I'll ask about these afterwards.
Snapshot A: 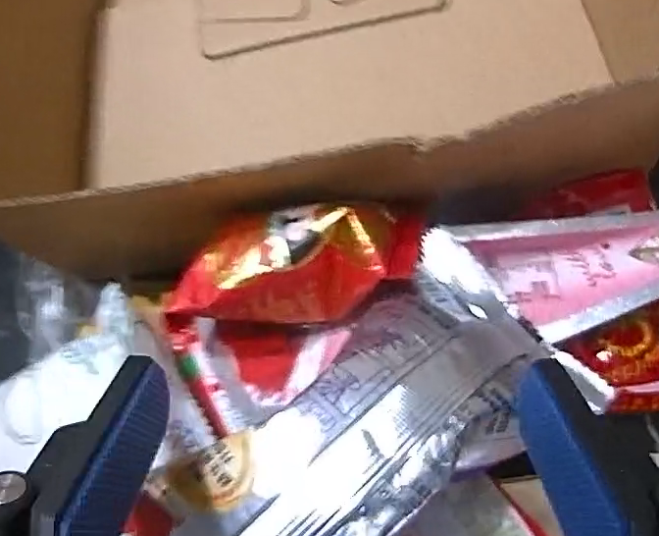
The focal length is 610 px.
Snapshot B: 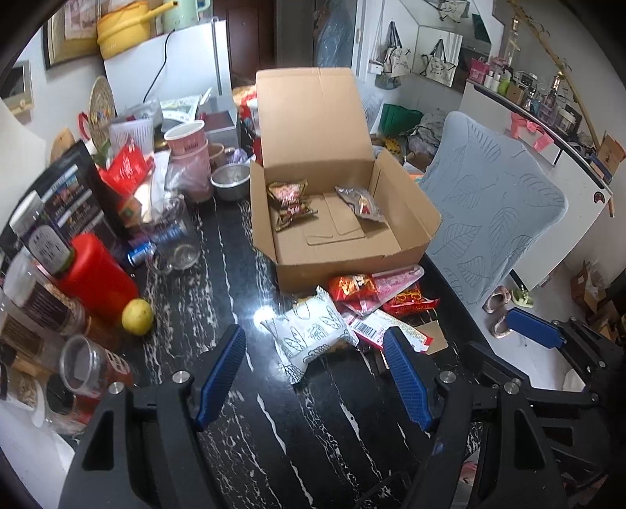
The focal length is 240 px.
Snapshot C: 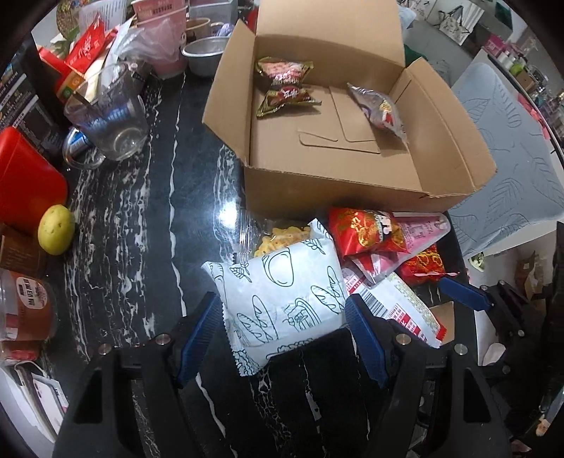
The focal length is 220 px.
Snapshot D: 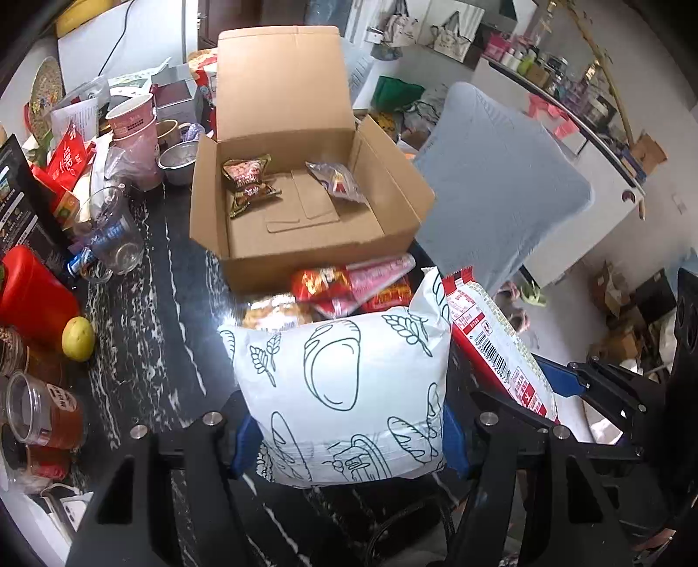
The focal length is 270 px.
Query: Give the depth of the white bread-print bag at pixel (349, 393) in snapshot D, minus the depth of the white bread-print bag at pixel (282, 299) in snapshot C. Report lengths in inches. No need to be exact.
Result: -2 inches
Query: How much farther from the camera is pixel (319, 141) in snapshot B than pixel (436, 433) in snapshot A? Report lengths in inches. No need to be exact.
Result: 13 inches
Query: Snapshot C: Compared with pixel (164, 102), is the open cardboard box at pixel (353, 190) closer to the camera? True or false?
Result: true
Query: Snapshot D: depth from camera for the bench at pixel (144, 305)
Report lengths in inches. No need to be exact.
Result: 11 inches
